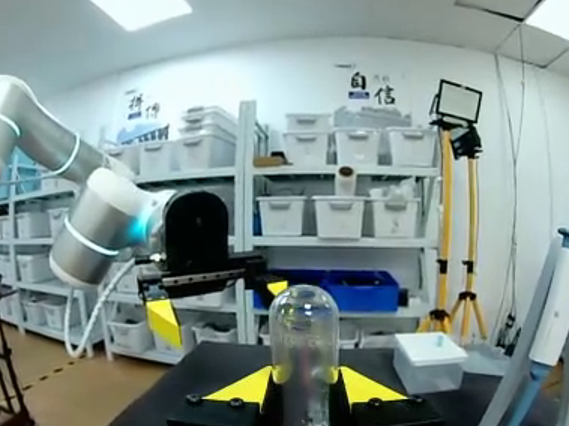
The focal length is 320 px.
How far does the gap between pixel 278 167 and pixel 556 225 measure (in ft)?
7.730

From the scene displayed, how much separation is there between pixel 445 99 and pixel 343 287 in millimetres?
1185

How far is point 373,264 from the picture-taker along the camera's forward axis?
225.9cm

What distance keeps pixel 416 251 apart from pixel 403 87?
1305 millimetres

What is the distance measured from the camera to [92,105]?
9.220ft

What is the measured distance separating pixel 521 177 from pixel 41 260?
4369 mm

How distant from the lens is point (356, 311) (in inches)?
66.67

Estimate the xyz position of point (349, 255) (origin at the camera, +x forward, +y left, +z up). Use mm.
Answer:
(2289, -475, -311)

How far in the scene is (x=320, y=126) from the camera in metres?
1.957

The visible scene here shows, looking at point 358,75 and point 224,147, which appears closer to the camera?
point 224,147

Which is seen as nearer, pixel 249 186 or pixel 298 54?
pixel 249 186

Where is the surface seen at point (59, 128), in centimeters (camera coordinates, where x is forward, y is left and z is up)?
(52.8, 47.4, 19.5)

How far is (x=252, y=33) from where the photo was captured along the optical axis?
2.394m

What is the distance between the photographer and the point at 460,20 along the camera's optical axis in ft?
6.034

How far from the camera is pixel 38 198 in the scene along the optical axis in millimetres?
2451

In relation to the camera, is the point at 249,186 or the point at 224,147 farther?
the point at 224,147

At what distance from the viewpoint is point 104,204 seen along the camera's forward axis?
38.0 cm

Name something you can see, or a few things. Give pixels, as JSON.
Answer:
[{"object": "test tube", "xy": [302, 357]}]
